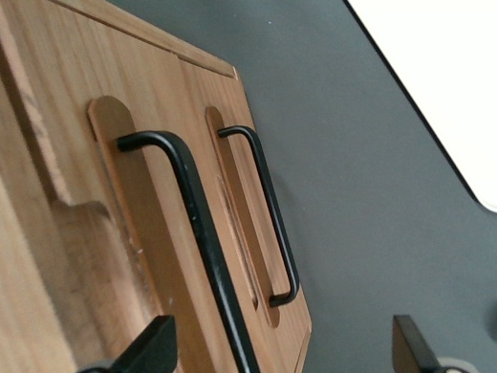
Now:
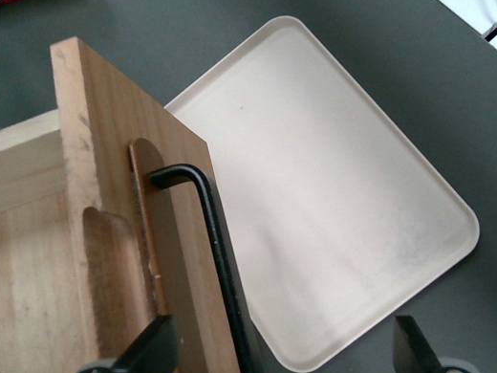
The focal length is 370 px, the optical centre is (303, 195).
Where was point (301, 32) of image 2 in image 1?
out of view
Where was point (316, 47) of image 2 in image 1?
out of view
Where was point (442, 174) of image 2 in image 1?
out of view
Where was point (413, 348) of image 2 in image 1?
on the gripper
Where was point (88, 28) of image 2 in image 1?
out of view
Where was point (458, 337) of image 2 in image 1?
out of view
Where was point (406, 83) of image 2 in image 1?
out of view
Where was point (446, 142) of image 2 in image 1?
out of view
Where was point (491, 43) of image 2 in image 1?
out of view
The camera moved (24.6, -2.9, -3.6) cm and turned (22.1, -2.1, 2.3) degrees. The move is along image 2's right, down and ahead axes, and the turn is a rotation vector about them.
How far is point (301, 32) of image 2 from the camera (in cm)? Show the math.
In image 1: out of view, so can't triangulate
Estimated depth: about 49.6 cm
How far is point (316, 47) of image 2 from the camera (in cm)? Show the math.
In image 1: out of view, so can't triangulate
Estimated depth: about 48.8 cm
